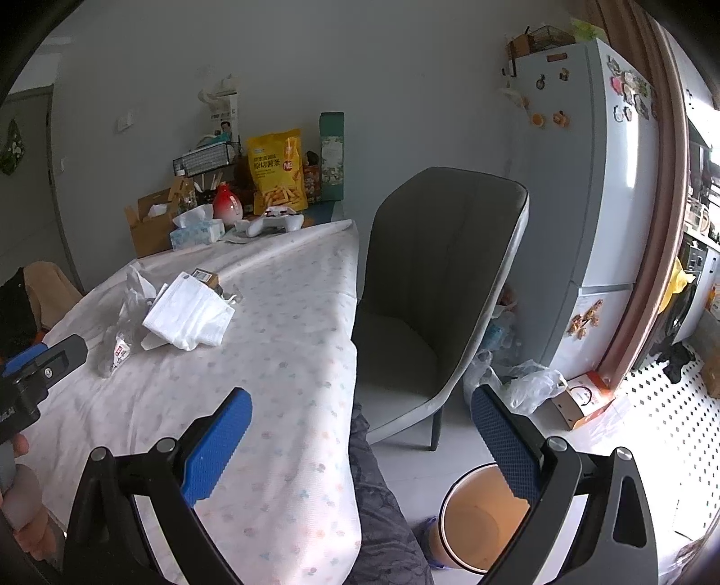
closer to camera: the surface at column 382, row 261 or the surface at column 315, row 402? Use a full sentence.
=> Weighing the surface at column 382, row 261 against the surface at column 315, row 402 for camera distance, the nearer is the surface at column 315, row 402.
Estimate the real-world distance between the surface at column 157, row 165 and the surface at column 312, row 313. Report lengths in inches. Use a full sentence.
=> The Euclidean distance from the surface at column 157, row 165 to the surface at column 312, row 313 measures 48.6 in.
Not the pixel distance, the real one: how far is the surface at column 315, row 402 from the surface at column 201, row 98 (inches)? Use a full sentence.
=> The distance separating the surface at column 315, row 402 and the surface at column 201, row 98 is roughly 41.5 in.
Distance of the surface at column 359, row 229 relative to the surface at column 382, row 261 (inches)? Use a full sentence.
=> The distance from the surface at column 382, row 261 to the surface at column 359, row 229 is 15.0 in.
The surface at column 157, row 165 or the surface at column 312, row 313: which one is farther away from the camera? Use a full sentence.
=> Given the surface at column 157, row 165 and the surface at column 312, row 313, the farther one from the lens is the surface at column 157, row 165.
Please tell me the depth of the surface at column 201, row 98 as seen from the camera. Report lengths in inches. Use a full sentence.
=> The z-distance from the camera to the surface at column 201, row 98 is 25.1 in.
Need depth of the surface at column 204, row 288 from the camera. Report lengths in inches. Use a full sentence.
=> The surface at column 204, row 288 is at a depth of 12.7 in.
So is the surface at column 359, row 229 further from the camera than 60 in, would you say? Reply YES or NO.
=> NO
